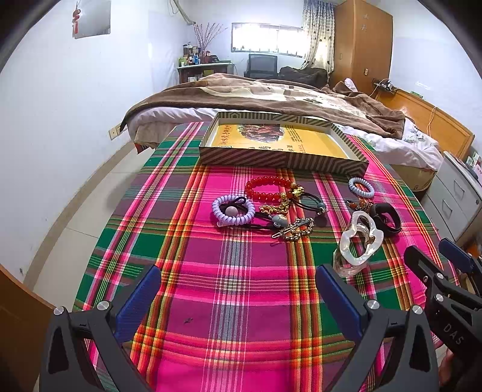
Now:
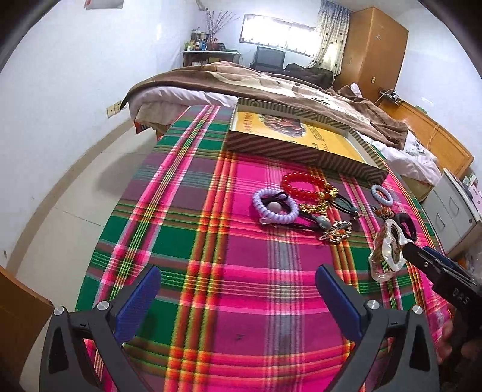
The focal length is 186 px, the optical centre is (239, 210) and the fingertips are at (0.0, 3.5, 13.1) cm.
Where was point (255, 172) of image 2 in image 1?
[222, 181]
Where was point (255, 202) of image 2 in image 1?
[213, 208]
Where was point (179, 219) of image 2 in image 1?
[153, 227]
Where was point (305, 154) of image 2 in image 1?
[272, 158]
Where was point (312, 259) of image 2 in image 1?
[265, 256]
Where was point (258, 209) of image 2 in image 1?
[215, 214]
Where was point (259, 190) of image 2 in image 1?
[220, 197]
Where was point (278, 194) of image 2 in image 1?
[237, 199]
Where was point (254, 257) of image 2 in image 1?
[209, 255]
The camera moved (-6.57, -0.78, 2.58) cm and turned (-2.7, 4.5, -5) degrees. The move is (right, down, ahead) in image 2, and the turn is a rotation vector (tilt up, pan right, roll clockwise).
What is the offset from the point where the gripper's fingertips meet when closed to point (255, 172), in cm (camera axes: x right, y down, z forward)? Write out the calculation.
Match in image 1: (222, 181)
Lens distortion: small
With the camera's turn undone = (222, 181) rotated by (2.7, -4.5, 5) degrees = (210, 170)
Shift in x = 210 - 255 = -45 px
Pixels from centre = 210 - 239 = -29 px
Depth = (focal length * move right - pixels from centre * move ahead) / shift = (186 * (-6.57) - (-29) * 2.58) / (-45) = (-1222.02 - (-74.82)) / (-45) = -1147.2 / (-45) = 25.5 cm
Right of the camera ~ 2.2 cm
Down from the camera ~ -5.5 cm
From the fingertips = (right, down, depth) - fingertips = (2.2, -5.5, 25.5) - (0.0, 3.5, 13.1) = (2.2, -9.0, 12.4) cm
Between the fingers? no
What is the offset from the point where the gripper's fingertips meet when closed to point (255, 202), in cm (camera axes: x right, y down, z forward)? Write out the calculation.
Match in image 1: (213, 208)
Lens distortion: small
With the camera's turn undone = (213, 208) rotated by (2.7, -4.5, 5) degrees = (199, 196)
Shift in x = 199 - 255 = -56 px
Pixels from centre = 199 - 239 = -40 px
Depth = (focal length * move right - pixels from centre * move ahead) / shift = (186 * (-6.57) - (-40) * 2.58) / (-56) = (-1222.02 - (-103.2)) / (-56) = -1118.82 / (-56) = 20.0 cm
Right of the camera ~ 1.8 cm
Down from the camera ~ -1.0 cm
From the fingertips = (right, down, depth) - fingertips = (1.8, -1.0, 20.0) - (0.0, 3.5, 13.1) = (1.8, -4.5, 6.9) cm
Between the fingers? no
